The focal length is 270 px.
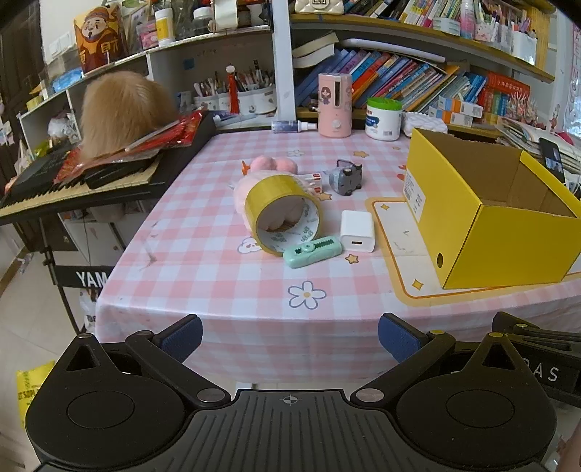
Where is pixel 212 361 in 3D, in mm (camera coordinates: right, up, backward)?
(-102, -142, -320)

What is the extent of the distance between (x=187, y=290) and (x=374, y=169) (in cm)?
39.5

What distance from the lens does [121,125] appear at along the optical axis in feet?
1.615

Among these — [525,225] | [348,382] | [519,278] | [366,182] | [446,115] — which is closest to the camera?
[525,225]

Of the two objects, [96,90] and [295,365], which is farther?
[96,90]

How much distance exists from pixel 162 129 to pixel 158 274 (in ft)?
1.421

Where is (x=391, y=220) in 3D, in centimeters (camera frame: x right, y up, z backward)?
(14.1, 4.3, -36.6)

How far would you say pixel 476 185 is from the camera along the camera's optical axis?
0.387 m

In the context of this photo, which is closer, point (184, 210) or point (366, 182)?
point (184, 210)

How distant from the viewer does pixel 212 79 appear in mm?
785

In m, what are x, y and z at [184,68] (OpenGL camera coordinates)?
(-0.398, 0.675, -0.779)

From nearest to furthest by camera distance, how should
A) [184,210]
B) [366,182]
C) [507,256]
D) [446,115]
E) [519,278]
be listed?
[507,256], [519,278], [184,210], [366,182], [446,115]

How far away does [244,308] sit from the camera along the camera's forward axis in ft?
0.888

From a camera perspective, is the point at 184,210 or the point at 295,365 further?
the point at 184,210

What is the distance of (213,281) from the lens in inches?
11.74

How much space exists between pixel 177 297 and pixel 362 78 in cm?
72.9

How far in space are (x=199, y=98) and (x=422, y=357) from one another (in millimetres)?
951

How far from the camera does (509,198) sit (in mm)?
386

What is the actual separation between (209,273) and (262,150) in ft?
1.203

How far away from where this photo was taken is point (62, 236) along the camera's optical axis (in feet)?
4.425

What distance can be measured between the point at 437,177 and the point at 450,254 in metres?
0.095

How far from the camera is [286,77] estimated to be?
587 millimetres

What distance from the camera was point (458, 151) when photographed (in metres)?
0.353
